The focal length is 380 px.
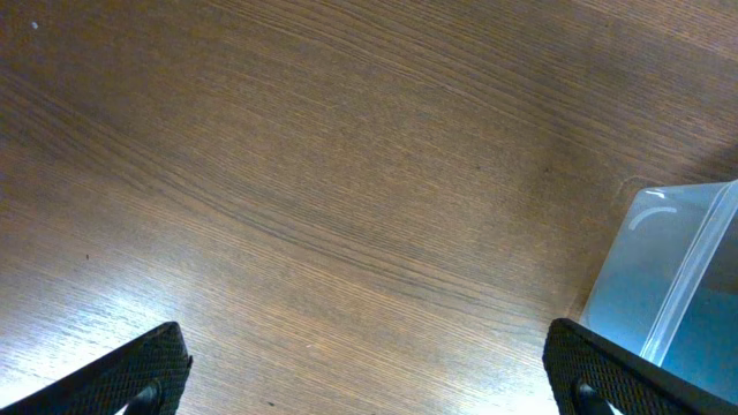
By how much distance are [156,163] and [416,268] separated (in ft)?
0.793

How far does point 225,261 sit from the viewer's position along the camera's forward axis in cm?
32.5

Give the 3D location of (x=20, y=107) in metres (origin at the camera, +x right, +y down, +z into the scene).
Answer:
(-0.304, -0.087, 0.323)

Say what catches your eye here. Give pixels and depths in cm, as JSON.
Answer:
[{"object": "container", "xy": [680, 288], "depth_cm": 19.9}]

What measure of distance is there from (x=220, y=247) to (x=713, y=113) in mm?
422

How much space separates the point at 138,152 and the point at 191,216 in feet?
0.234

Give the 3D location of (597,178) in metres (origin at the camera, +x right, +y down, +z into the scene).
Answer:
(0.188, -0.025, 0.307)

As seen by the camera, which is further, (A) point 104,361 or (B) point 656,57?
(B) point 656,57

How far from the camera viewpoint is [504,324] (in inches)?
12.53

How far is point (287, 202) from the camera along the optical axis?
0.319 meters

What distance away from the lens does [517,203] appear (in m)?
0.311

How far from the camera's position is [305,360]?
1.075ft

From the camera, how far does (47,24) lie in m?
0.317

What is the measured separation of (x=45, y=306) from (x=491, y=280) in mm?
397

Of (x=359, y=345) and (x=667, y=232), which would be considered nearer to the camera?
(x=667, y=232)

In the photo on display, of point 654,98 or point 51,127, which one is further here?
point 51,127

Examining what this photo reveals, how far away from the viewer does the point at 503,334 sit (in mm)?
319

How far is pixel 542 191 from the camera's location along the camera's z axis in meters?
0.309
